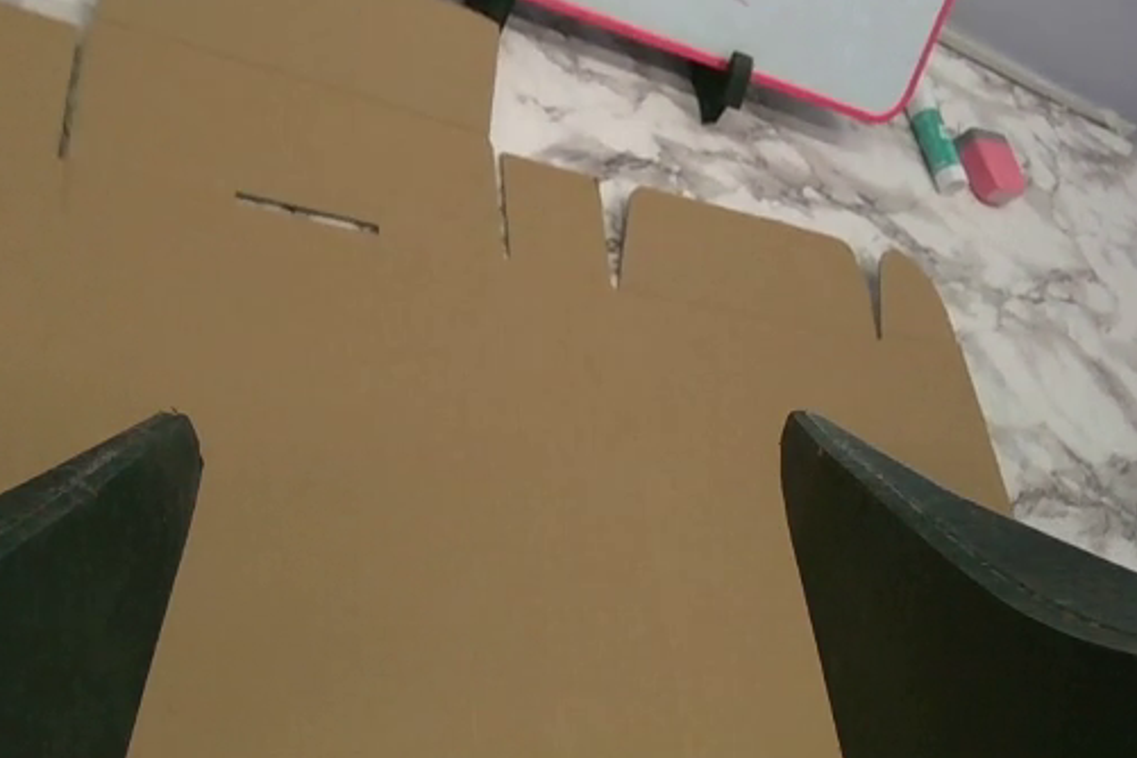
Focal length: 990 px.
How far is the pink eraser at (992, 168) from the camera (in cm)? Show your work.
True size ≈ 5.5 cm
Edges: (978, 129), (1005, 202)
Size in pixels = sqrt((1005 - 978)^2 + (202 - 129)^2) = 78 px
Depth = focal length * true size / size in pixels = 990 * 5.5 / 78 = 69.8 cm
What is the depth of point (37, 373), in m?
0.312
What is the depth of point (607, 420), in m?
0.425
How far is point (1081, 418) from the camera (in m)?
0.639
